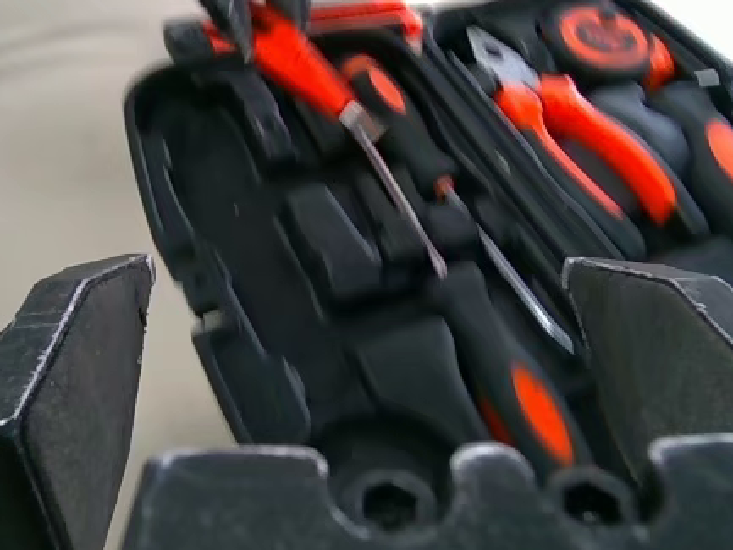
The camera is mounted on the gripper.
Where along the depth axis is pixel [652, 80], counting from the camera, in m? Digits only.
0.324
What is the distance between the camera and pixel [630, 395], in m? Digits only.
0.087
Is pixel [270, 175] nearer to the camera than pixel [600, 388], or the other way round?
pixel [600, 388]
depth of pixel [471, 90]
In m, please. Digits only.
0.294
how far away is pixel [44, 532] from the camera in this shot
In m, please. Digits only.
0.061
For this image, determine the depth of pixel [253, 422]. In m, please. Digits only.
0.202
